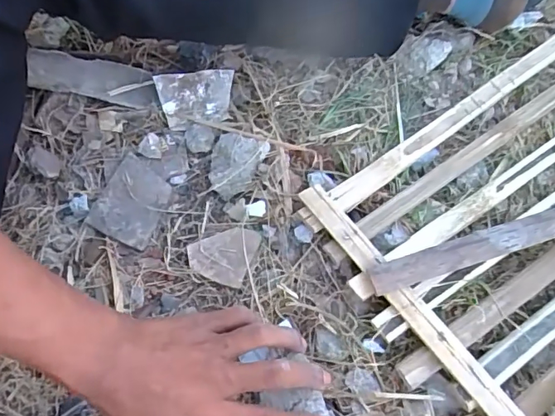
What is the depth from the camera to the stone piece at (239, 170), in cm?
43.6
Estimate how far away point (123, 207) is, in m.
0.42
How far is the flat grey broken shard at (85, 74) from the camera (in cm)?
45.9
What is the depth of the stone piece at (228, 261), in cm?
41.1
